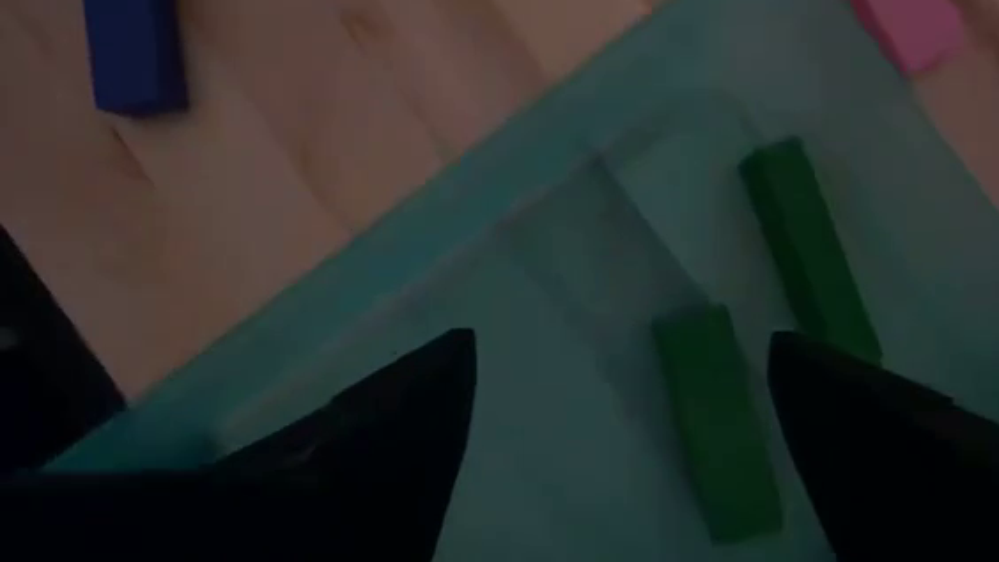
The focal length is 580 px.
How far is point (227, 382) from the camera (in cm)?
20.8
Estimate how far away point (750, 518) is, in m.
0.18
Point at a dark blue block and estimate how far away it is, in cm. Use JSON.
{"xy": [144, 91], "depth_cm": 19.8}
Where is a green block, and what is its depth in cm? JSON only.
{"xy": [698, 348], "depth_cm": 18.5}
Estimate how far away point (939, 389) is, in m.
0.19
